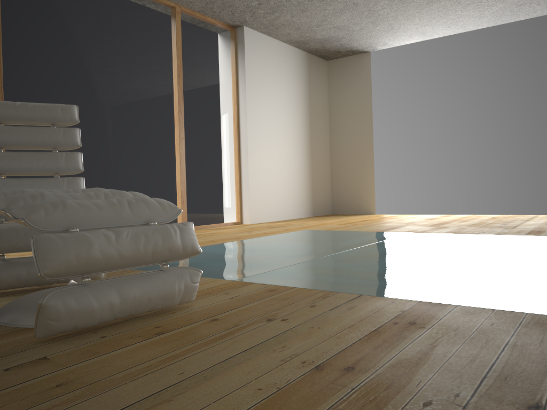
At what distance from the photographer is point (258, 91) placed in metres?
6.03

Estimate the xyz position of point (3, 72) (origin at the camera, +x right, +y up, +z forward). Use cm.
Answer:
(-207, 91, 364)

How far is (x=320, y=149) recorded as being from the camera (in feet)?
24.0

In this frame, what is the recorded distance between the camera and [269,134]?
6.21 m

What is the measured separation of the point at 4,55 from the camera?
144 inches

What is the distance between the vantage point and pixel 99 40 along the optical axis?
4.34 meters

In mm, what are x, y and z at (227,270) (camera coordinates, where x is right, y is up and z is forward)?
(-237, -411, 2427)

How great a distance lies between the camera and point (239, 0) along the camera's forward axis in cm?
505

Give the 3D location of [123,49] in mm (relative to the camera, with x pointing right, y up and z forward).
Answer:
(-1439, 1359, 4549)

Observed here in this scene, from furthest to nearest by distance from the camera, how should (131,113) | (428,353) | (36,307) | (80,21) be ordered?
(131,113)
(80,21)
(36,307)
(428,353)

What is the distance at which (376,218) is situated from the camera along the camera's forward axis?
6.17 meters

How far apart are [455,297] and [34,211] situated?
1.43 m

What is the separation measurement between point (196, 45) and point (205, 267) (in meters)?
3.50

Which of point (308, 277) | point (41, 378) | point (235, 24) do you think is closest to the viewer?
point (41, 378)

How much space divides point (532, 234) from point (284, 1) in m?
3.38

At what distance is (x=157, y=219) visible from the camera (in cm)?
169

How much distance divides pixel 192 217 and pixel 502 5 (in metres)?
4.29

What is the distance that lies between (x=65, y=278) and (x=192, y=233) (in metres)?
0.44

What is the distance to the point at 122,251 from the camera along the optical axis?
1.45 metres

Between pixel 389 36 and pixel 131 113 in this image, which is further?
pixel 389 36

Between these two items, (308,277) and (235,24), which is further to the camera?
(235,24)

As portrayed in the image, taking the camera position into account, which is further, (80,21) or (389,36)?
(389,36)

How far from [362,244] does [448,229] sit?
1.34 metres
